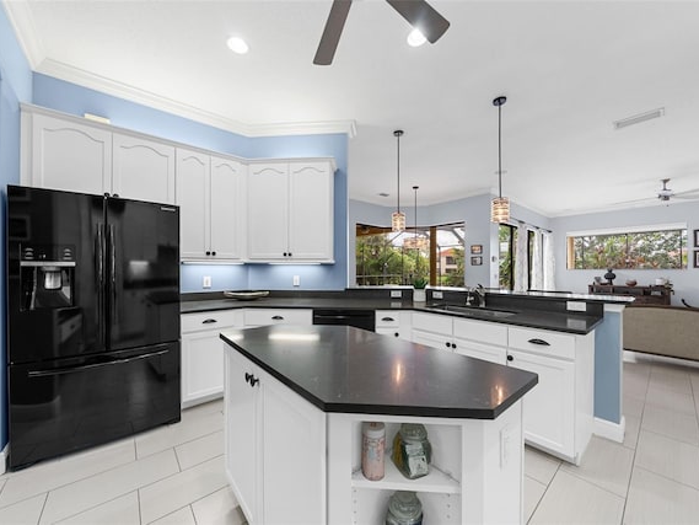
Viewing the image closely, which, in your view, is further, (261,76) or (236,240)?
(236,240)

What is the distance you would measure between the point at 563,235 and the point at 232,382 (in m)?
9.84

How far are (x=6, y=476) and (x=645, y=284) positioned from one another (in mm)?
10758

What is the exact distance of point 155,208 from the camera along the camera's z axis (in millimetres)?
2429

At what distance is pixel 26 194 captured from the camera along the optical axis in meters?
1.92

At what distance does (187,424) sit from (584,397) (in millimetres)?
2972

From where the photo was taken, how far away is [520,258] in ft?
24.3

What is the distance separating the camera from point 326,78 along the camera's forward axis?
2693 mm

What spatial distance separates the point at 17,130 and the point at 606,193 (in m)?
8.89

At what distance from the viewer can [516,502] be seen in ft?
3.16

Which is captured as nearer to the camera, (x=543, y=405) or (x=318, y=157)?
(x=543, y=405)

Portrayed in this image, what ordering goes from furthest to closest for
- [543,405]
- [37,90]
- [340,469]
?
[37,90] → [543,405] → [340,469]

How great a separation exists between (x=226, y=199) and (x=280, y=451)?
9.00ft

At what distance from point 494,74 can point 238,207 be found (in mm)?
2729

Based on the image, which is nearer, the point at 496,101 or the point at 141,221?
the point at 141,221

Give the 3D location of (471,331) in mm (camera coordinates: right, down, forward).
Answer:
(971, 549, 2464)

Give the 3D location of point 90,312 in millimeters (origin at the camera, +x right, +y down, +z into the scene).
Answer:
(-1780, 344, 2118)

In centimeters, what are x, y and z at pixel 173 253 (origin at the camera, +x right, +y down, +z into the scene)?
(-144, -7, 253)

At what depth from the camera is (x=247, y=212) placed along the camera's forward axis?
11.2ft

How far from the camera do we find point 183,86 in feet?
9.42

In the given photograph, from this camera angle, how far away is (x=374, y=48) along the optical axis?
2.31 metres

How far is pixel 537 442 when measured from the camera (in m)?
2.11

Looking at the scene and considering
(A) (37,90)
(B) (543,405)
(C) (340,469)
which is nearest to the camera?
(C) (340,469)
